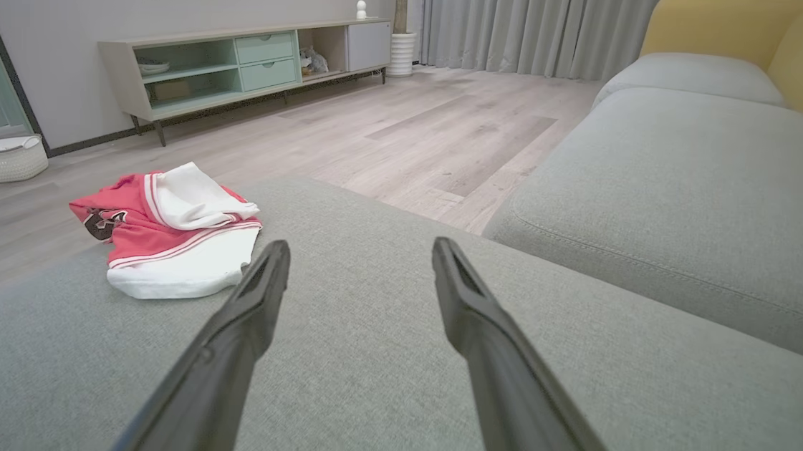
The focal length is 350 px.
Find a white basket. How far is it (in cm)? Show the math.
Pixel: (4, 158)
Endpoints: (1, 138), (6, 182)
Span in the image = sqrt((6 - 1)**2 + (182 - 138)**2) = 44 px
Actual span ~ 19.8 cm
Depth = focal length * actual span / span in the image = 350 * 19.8 / 44 = 157.5 cm
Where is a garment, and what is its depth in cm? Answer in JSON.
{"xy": [173, 236], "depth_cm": 40.8}
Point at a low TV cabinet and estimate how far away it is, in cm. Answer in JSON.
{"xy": [247, 68], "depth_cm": 206.4}
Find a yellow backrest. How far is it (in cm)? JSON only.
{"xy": [720, 22], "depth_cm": 183.9}
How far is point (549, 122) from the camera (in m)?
2.010
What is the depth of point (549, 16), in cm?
300.4
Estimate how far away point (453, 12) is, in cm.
349.2
